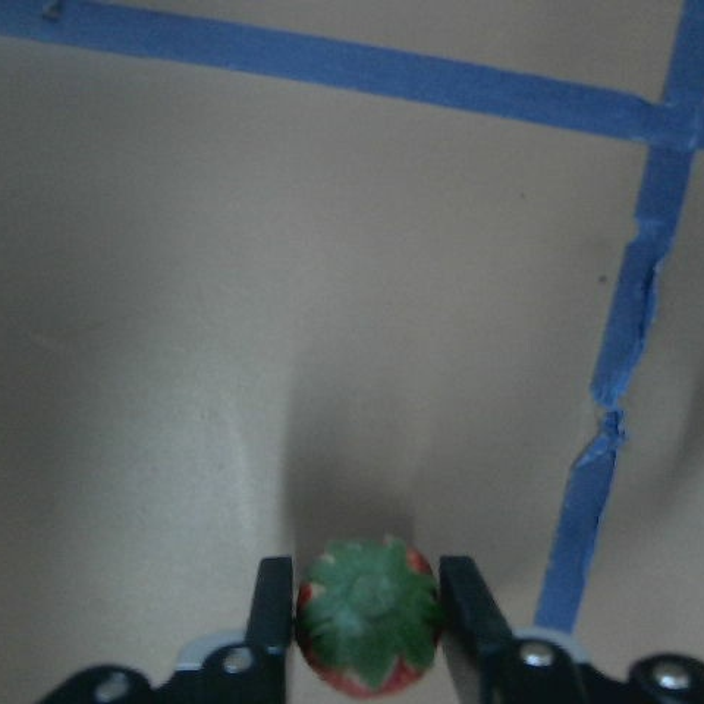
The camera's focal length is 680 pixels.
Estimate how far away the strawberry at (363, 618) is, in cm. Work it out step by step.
Actual size ~ 3.0 cm
Edges: (297, 618), (442, 618)
Apparent size = 442 - 297 = 145 px
Depth = focal length * actual size / apparent size = 680 * 3.0 / 145 = 14.1 cm
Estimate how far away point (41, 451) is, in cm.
16.2
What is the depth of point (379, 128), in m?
0.149
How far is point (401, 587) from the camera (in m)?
0.138
